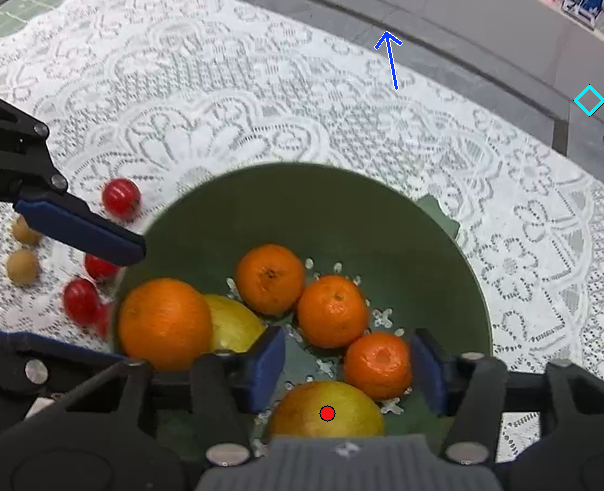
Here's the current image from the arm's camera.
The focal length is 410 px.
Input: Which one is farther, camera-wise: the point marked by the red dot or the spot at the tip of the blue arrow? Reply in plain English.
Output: When the point marked by the red dot and the spot at the tip of the blue arrow are compared by camera distance, the farther is the spot at the tip of the blue arrow.
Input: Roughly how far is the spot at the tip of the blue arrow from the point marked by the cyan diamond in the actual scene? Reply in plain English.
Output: As the crow flies, the spot at the tip of the blue arrow to the point marked by the cyan diamond is 85.6 cm.
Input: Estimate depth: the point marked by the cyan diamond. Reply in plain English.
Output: The scene depth at the point marked by the cyan diamond is 124.8 cm.
